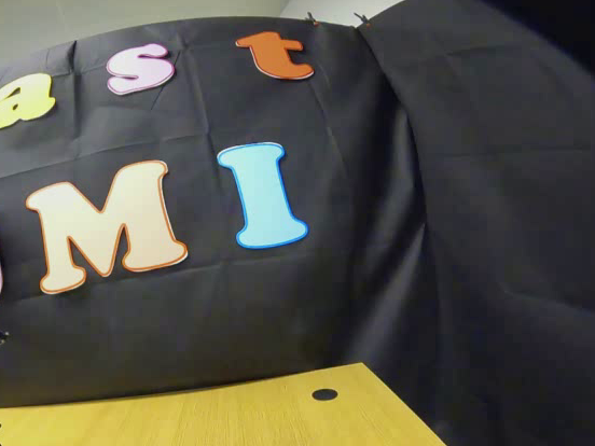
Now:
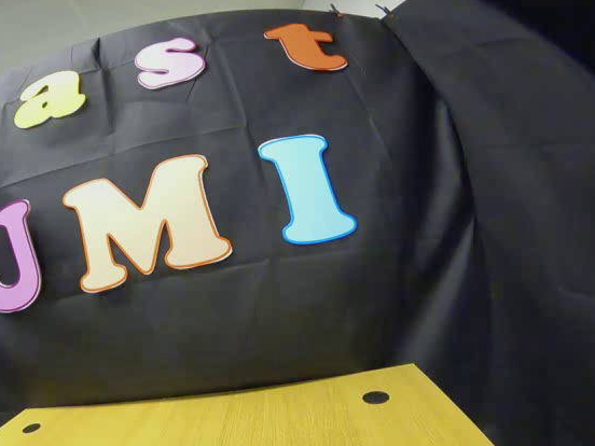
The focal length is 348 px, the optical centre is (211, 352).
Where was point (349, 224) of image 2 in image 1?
[301, 229]
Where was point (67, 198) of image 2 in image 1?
[30, 201]
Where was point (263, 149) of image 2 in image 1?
[222, 156]
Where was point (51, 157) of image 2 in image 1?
[17, 159]
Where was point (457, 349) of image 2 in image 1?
[405, 349]
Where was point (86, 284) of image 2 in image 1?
[46, 286]
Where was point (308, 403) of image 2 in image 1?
[260, 400]
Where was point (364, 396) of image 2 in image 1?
[314, 394]
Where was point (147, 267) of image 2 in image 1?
[105, 269]
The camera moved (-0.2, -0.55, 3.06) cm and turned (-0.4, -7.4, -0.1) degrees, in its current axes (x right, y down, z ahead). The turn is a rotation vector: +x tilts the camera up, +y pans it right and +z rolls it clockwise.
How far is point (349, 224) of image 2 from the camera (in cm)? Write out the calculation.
In image 1: (301, 229)
Lens distortion: too large to triangulate
Depth by eye ~ 72.2 cm
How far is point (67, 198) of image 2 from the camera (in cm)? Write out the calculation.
In image 1: (30, 201)
Lens distortion: too large to triangulate
Depth by eye ~ 78.7 cm
